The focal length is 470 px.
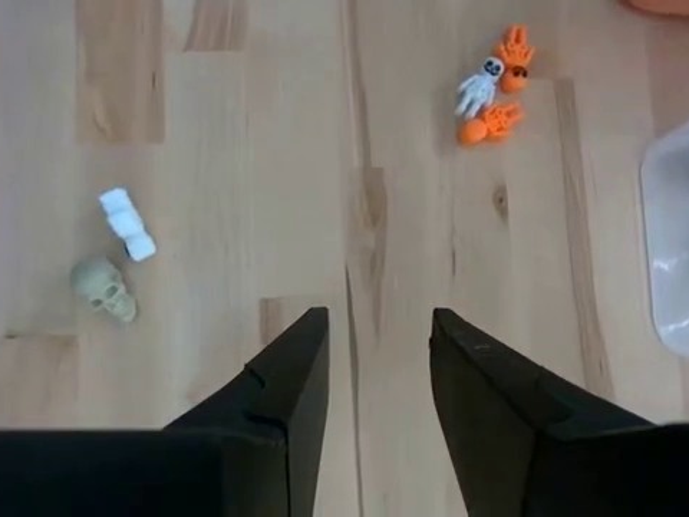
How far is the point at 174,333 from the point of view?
226 millimetres

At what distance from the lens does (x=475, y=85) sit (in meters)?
0.238

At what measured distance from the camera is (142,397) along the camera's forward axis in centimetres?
22.3

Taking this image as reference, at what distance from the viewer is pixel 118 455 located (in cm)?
3.4

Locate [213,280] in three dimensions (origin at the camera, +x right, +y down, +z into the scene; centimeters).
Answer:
(-6.5, 1.1, 23.0)

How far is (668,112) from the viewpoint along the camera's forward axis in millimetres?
258

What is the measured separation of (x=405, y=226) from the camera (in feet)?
0.790

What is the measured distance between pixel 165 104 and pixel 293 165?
72 millimetres

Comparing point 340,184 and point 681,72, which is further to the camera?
point 681,72

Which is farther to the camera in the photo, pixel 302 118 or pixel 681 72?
pixel 681 72

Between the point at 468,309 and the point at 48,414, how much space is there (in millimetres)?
210

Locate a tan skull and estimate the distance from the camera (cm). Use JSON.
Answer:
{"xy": [104, 287], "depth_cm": 21.0}

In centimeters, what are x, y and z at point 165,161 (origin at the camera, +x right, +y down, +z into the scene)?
(-8.9, -4.9, 23.3)

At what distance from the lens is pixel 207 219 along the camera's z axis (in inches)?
9.14

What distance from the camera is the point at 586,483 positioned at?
0.051 meters

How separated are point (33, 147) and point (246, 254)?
0.385ft

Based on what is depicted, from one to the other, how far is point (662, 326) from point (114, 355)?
0.907 feet
